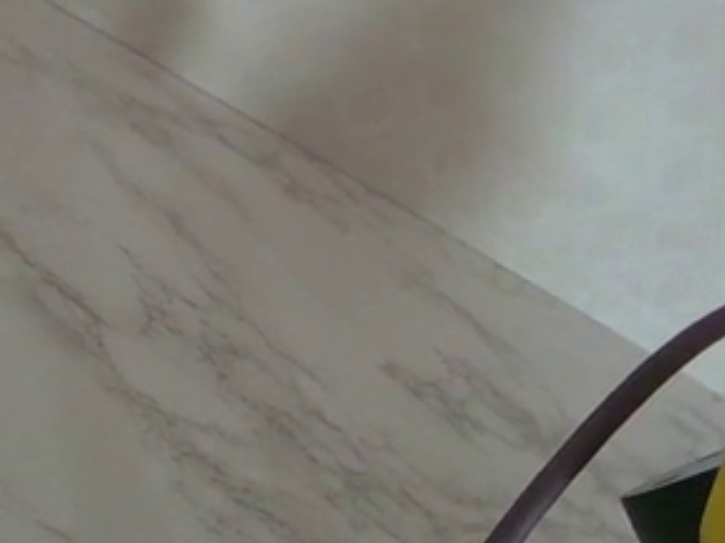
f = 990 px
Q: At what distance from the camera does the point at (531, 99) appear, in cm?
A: 63.0 cm
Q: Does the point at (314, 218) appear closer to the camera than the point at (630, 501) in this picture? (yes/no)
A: No
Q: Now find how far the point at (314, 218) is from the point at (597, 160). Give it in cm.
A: 19.1 cm
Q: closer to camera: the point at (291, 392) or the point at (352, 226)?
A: The point at (291, 392)
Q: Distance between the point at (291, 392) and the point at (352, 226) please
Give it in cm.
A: 17.1 cm
